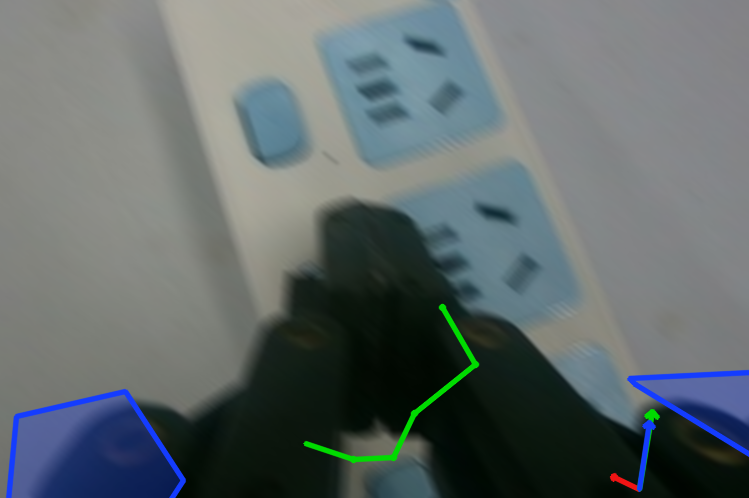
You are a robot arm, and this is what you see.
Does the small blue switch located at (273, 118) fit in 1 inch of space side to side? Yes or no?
Yes.
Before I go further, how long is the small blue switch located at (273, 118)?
Probably 0.7 inches.
